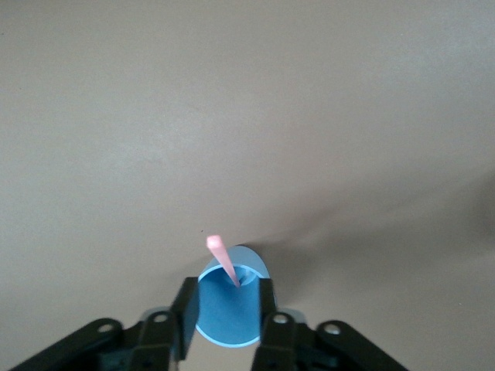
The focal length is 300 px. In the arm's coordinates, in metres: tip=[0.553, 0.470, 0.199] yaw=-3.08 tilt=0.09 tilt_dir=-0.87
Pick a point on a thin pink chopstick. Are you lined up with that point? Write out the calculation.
Thin pink chopstick: at (223, 261)
Spot straight below the gripper: (248, 228)
Gap right in the picture ≈ -0.012 m
Gap up in the picture ≈ 0.000 m
Picture right, in the arm's axes = (cos(yaw), sin(yaw)) = (cos(-3.08), sin(-3.08)) = (-0.998, -0.062)
Picture up, in the arm's axes = (-sin(yaw), cos(yaw)) = (0.062, -0.998)
Move = gap right × picture right + gap up × picture up = -0.012 × (-0.998, -0.062) + 0.000 × (0.062, -0.998) = (0.012, 0.001) m
Goal = tip + move = (0.553, 0.470) + (0.012, 0.001) = (0.565, 0.471) m
Length of the move = √(0.012² + 0.001²) = 0.012 m
Lined up (within 0.02 m)? 0.012 < 0.02, so yes
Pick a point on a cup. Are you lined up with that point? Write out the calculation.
Cup: at (227, 312)
Spot straight below the gripper: (248, 228)
Gap right in the picture ≈ -0.020 m
Gap up in the picture ≈ -0.079 m
Picture right, in the arm's axes = (cos(yaw), sin(yaw)) = (cos(-3.08), sin(-3.08)) = (-0.998, -0.062)
Picture up, in the arm's axes = (-sin(yaw), cos(yaw)) = (0.062, -0.998)
Move = gap right × picture right + gap up × picture up = -0.020 × (-0.998, -0.062) + (-0.079) × (0.062, -0.998) = (0.015, 0.080) m
Goal = tip + move = (0.553, 0.470) + (0.015, 0.080) = (0.568, 0.550) m
Length of the move = √(0.015² + 0.080²) = 0.081 m
Lined up (within 0.02 m)? 0.081 ≥ 0.02, so no
